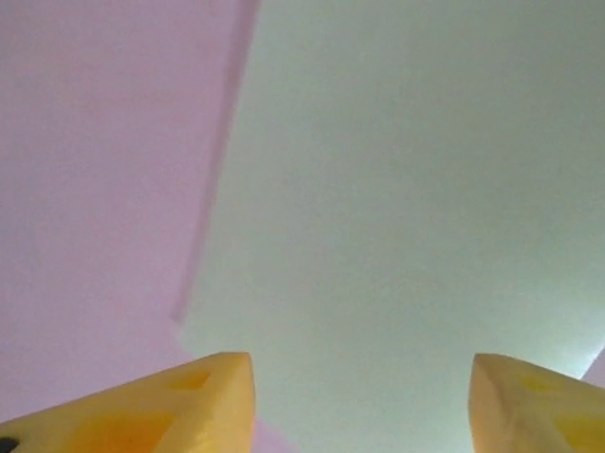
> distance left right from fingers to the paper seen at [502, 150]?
right by 2.8 centimeters
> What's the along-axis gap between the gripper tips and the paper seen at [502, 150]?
about 3.6 centimeters
